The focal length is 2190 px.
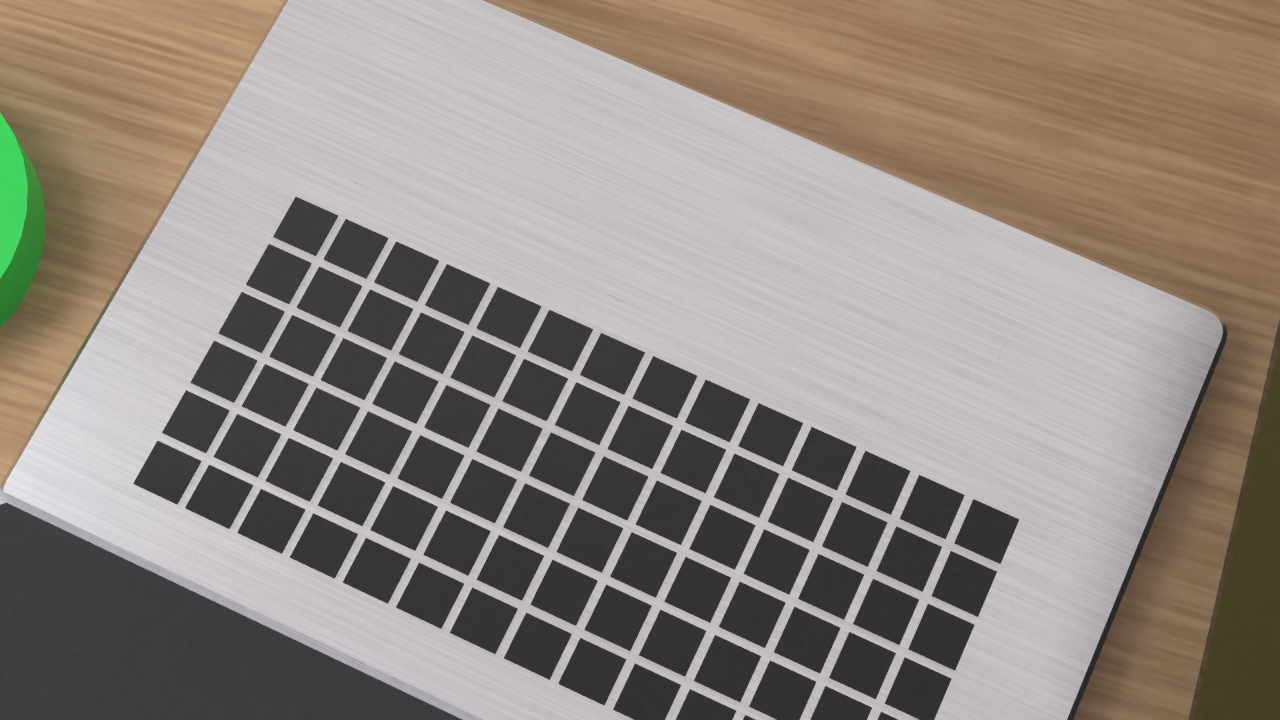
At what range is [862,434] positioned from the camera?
28.16 inches

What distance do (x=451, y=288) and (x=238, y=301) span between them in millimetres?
71

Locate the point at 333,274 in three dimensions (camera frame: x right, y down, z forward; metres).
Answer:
(-0.102, -0.028, 0.730)

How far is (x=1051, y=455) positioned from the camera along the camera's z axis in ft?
2.341

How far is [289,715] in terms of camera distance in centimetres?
62.3

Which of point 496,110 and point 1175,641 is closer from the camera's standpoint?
point 1175,641

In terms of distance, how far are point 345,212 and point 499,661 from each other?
0.162 metres

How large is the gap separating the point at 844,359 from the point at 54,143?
0.282 meters

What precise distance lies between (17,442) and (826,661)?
10.81 inches

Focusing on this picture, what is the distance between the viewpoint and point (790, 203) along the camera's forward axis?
74.2cm

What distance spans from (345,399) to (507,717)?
4.63 inches

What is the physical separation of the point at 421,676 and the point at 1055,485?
213 mm

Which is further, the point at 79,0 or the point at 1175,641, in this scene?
the point at 79,0

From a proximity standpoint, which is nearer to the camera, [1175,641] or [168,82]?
[1175,641]

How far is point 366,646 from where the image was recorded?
27.20 inches

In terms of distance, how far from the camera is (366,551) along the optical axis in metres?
0.700

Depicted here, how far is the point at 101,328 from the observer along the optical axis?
0.724m

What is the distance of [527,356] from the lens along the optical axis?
28.46 inches

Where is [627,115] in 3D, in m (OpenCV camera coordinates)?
(-0.004, -0.084, 0.752)

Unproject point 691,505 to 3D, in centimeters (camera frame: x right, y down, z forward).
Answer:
(1.7, 4.7, 70.6)

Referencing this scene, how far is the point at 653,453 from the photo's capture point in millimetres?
711
